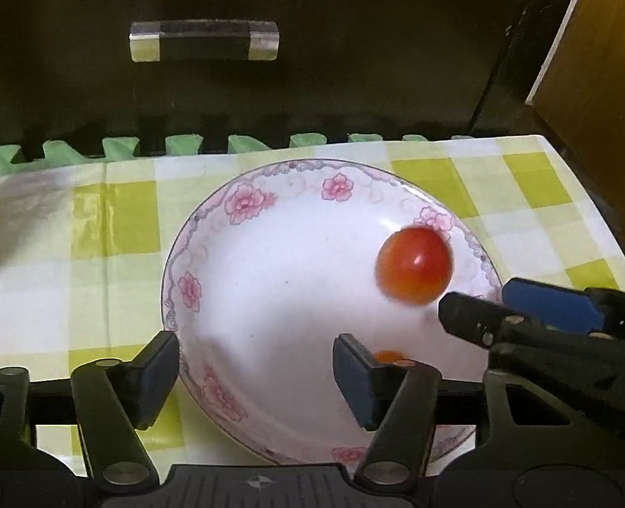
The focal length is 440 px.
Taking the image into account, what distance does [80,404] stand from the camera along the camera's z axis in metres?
0.078

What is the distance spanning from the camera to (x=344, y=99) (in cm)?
31.2

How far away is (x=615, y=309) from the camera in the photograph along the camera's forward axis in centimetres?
15.5

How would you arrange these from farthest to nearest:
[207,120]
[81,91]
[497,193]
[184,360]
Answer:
[497,193], [207,120], [81,91], [184,360]

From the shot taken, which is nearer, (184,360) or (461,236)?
(184,360)

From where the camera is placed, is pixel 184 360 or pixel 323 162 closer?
pixel 184 360

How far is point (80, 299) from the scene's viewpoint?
219 mm

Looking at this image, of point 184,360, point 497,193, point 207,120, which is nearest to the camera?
point 184,360

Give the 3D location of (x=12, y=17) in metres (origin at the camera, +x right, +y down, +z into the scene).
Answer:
(-0.179, -0.146, 0.195)

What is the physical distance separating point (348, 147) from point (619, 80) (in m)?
0.673

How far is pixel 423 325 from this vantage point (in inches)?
9.69

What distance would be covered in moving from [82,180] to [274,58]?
14.9 centimetres

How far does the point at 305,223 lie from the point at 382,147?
0.107 meters

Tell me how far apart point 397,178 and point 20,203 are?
24.6 cm

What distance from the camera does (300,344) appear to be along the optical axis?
227mm

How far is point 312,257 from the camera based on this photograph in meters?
0.258

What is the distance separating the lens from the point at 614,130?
2.176 feet

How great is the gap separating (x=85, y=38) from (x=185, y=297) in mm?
175

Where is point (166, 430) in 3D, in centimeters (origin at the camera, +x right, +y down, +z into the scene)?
(-6.8, 8.5, 19.1)

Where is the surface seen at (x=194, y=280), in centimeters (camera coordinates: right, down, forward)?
(-5.9, 1.3, 21.7)

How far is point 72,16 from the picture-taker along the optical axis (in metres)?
0.210

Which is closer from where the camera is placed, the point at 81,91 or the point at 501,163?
the point at 81,91

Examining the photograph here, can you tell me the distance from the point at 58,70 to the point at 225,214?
0.497ft
